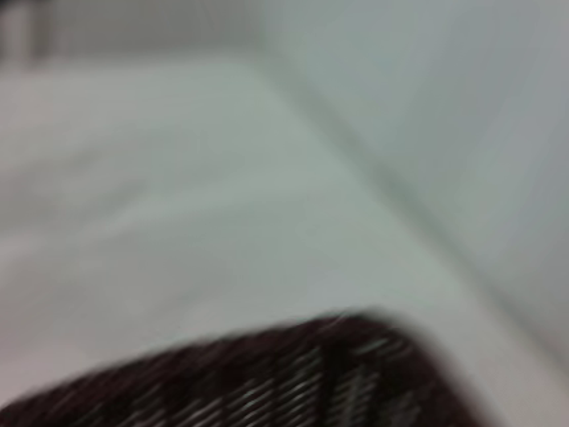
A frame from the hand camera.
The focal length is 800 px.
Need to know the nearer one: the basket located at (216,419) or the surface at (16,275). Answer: The basket located at (216,419)
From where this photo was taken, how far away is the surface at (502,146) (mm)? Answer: Approx. 689 mm
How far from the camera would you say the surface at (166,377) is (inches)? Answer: Approx. 18 in
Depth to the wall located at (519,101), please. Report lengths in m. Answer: Approx. 0.66 m
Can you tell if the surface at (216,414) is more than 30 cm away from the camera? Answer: Yes
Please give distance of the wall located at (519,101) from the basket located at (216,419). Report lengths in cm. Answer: Approx. 36 cm
